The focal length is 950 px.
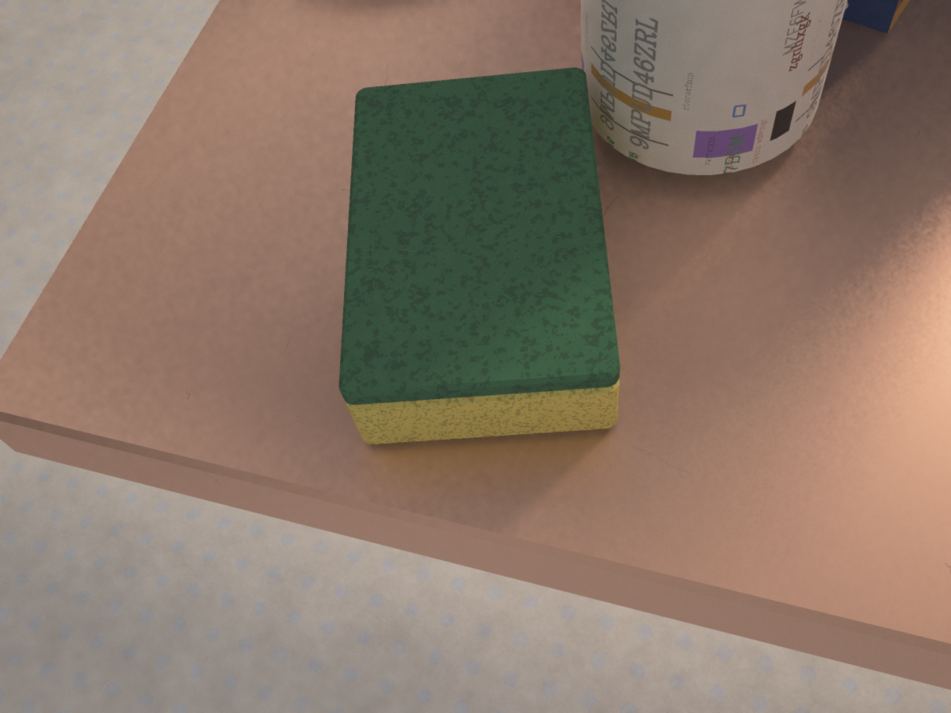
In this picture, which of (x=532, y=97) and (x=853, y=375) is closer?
(x=853, y=375)

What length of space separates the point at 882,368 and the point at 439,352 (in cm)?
11.5

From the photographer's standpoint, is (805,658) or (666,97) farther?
(805,658)

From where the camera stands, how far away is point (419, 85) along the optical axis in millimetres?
274

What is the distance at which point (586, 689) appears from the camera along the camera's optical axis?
3.438 ft

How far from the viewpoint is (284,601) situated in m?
1.135

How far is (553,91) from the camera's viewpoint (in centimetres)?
26.7

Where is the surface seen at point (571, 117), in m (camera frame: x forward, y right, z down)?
(0.261, 0.026, -0.066)

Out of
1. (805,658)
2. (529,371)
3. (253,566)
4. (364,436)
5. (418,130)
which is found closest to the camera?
(529,371)

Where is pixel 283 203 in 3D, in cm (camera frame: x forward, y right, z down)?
(29.5, -5.9, -4.7)

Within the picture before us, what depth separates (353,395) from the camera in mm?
225

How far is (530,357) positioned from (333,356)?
0.066m

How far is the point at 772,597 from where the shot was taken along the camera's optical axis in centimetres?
21.8

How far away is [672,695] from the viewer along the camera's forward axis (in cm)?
103.6

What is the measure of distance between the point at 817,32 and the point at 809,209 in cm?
5.2

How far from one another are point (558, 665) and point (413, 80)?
0.873m

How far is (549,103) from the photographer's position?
26.5 centimetres

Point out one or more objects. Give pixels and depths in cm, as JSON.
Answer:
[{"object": "sponge", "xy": [477, 262], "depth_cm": 24.0}]
